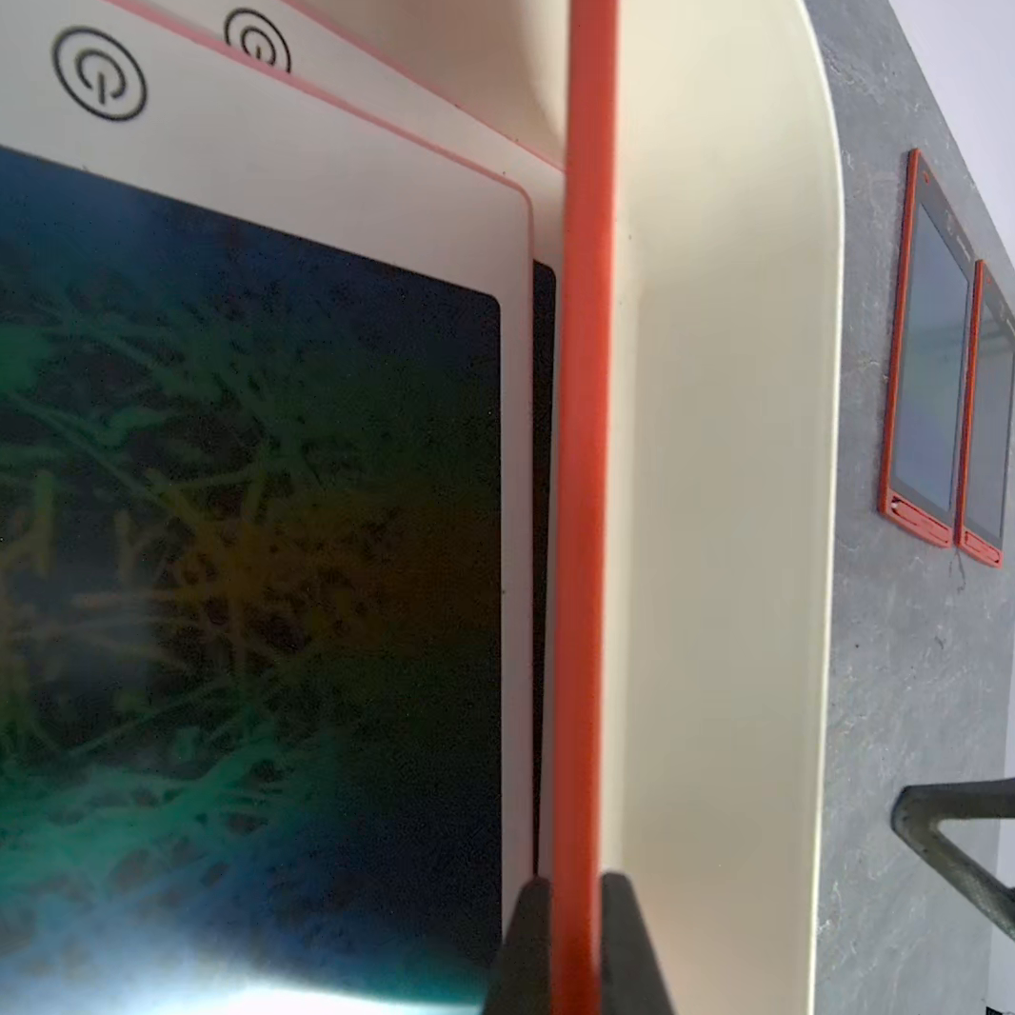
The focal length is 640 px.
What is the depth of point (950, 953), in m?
0.55
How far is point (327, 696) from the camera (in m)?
0.14
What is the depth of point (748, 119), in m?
0.16
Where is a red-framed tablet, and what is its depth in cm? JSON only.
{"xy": [920, 471], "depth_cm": 44.6}
